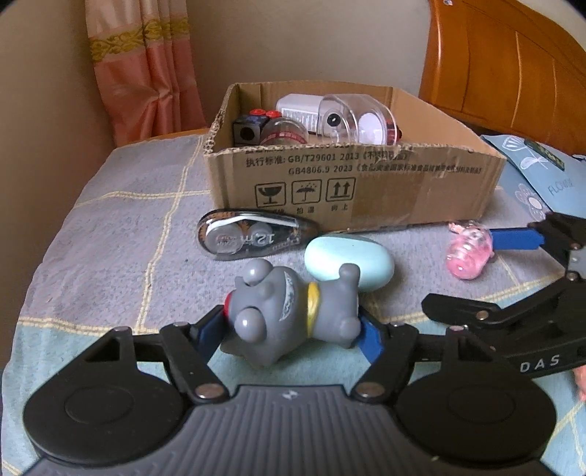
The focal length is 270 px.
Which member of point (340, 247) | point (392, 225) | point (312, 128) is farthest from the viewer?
point (312, 128)

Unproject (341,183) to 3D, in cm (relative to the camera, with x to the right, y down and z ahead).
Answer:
(3.4, -4.1, 17.7)

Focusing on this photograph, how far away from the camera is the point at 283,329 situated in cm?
11.5

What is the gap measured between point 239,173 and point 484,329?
16.1cm

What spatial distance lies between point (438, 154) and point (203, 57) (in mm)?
813

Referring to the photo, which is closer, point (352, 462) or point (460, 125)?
point (352, 462)

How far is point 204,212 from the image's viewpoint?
230 millimetres

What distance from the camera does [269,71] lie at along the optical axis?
72.5 cm

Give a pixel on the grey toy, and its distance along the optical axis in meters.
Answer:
(293, 314), 0.117 meters

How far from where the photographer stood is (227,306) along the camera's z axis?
0.13 metres

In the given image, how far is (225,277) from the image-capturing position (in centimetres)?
18.0

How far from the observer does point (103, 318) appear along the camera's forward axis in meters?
0.15

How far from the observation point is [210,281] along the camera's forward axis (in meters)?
0.18

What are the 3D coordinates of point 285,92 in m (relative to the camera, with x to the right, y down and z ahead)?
(-0.006, -0.215, 0.339)

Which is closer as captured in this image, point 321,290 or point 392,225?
point 321,290

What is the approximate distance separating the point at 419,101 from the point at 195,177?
0.30 metres

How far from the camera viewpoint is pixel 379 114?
0.654ft

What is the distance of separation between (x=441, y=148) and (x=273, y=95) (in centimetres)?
26.1
